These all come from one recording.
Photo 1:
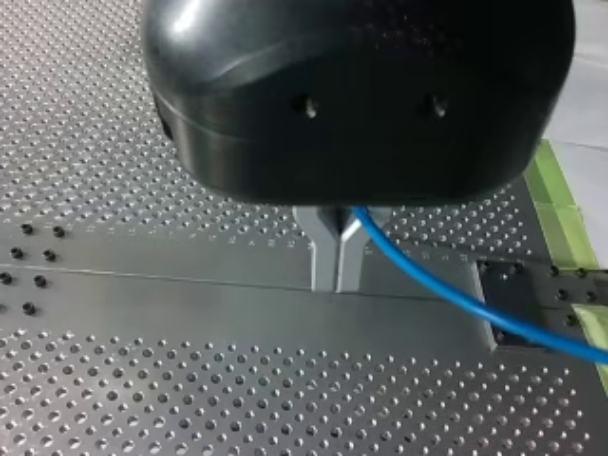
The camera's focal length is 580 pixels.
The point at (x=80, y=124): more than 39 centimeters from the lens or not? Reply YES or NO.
YES
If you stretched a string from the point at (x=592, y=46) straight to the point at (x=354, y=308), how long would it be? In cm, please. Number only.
68.7
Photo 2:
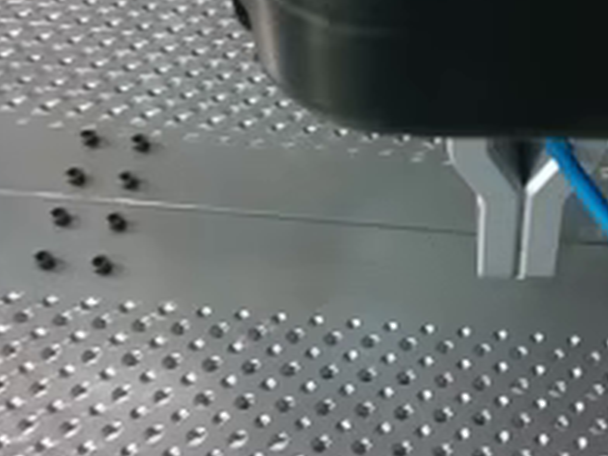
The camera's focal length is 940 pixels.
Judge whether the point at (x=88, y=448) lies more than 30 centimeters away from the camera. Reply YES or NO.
YES
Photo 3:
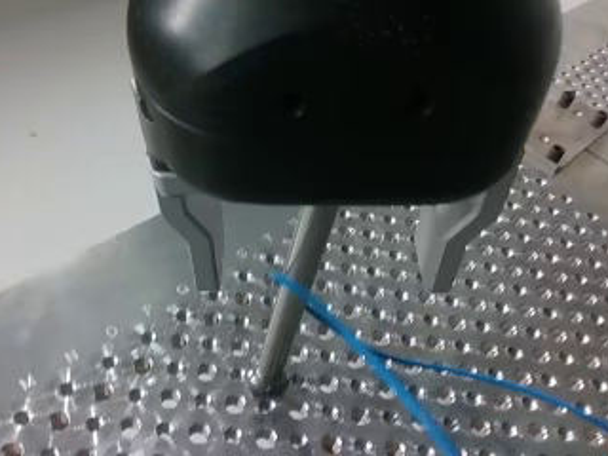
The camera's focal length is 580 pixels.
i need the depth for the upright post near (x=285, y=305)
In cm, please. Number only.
21.6
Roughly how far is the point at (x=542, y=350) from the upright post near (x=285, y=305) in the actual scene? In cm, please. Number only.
16.3
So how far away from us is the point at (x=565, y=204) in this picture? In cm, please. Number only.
39.5
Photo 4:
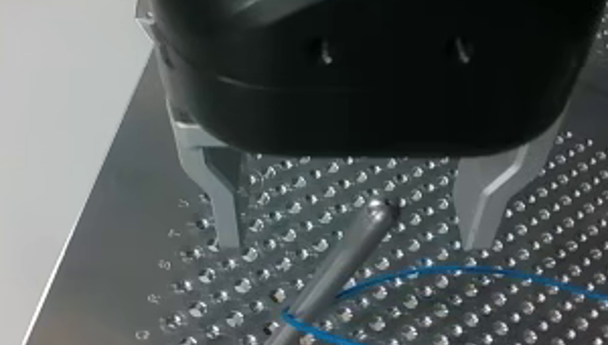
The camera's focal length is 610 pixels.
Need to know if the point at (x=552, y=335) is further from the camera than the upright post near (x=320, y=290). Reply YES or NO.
YES
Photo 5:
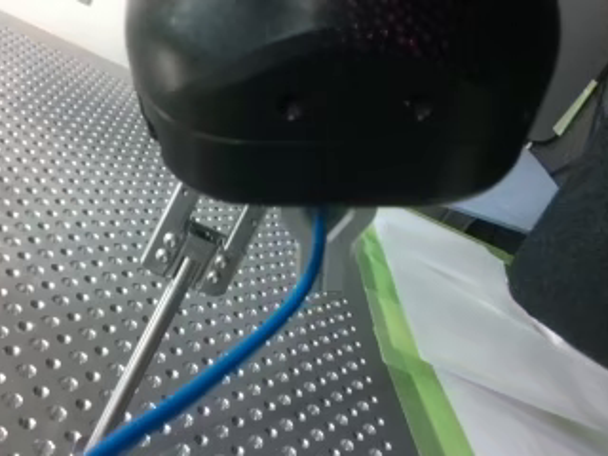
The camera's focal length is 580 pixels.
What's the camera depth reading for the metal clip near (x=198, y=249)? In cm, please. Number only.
19.9
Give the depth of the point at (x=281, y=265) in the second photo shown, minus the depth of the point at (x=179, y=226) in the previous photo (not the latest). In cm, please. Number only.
19.2
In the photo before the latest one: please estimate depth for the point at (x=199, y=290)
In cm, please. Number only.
32.5
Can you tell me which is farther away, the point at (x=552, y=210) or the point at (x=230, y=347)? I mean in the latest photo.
point at (x=552, y=210)
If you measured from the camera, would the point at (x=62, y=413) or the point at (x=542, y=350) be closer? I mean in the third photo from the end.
point at (x=62, y=413)
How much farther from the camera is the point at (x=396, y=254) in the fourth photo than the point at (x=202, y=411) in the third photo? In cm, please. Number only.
13.8
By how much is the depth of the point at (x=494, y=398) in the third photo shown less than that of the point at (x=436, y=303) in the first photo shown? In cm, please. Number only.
27.3
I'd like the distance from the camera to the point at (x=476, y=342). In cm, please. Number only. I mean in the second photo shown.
50.1
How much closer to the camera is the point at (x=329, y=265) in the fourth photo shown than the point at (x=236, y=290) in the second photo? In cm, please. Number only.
30.4
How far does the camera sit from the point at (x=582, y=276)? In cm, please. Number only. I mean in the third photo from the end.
35.0
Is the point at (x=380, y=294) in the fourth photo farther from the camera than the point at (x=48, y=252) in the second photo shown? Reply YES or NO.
NO
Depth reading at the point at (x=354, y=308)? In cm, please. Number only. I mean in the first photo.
54.0
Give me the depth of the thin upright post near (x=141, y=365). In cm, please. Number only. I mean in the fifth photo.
22.0
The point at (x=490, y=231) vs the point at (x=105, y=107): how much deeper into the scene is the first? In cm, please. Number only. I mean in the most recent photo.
35.4
